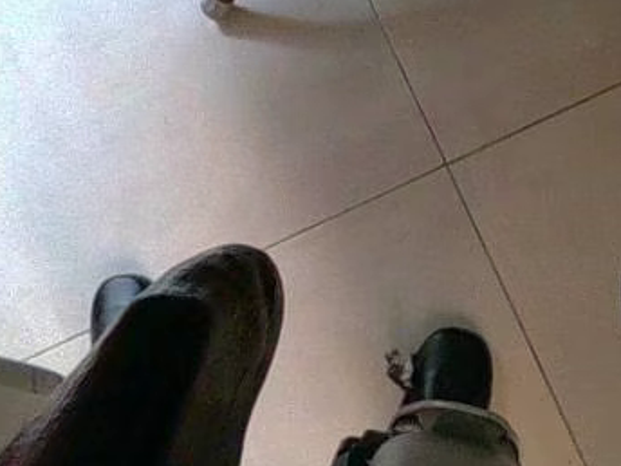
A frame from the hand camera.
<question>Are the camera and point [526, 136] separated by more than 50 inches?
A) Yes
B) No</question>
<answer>B)</answer>
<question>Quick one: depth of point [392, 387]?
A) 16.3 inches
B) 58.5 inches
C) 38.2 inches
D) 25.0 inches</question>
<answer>D)</answer>
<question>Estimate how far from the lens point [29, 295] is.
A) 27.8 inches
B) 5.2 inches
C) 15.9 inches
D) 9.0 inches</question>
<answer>A)</answer>
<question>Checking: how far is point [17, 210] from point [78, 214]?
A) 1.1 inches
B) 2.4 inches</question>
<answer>B)</answer>
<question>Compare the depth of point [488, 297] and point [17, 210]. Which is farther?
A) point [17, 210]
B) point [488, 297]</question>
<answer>A)</answer>
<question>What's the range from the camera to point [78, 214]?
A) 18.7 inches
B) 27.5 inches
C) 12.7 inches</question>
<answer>B)</answer>
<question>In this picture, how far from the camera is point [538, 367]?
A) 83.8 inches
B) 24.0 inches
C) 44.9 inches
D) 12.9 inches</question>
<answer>B)</answer>
